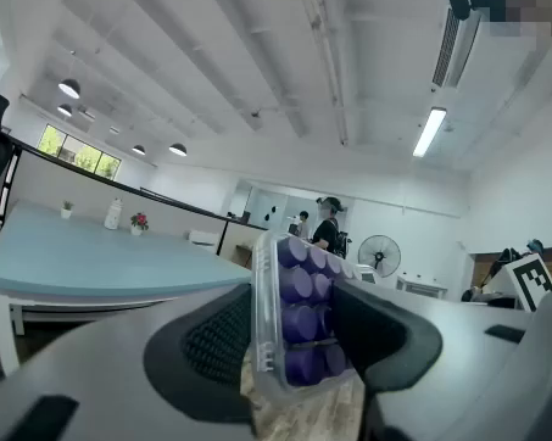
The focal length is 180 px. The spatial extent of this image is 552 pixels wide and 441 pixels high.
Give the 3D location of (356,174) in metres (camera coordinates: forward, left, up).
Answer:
(3.732, -1.771, 0.984)

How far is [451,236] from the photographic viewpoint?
2740 mm

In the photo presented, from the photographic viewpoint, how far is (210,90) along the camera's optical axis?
3558mm

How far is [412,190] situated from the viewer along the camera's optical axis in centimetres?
317.6

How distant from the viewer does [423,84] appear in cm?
169.2

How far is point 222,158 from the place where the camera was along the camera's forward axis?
5365 mm

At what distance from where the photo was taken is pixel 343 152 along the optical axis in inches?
154.43

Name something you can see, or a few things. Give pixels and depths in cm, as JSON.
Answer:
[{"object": "purple keys", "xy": [308, 300], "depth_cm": 9.8}]

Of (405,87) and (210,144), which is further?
(210,144)

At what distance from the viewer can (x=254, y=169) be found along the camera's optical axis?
4845 millimetres

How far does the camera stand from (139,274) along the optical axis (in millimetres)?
576

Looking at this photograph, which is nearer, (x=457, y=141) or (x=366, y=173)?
(x=457, y=141)

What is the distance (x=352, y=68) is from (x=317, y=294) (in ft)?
9.95

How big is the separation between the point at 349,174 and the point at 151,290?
4036 mm

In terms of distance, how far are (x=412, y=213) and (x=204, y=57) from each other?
525.0 cm

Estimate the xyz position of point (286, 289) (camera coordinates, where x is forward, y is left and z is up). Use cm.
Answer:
(9.4, -0.5, -3.6)

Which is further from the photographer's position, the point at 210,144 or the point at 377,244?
the point at 210,144

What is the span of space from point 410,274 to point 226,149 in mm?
5795
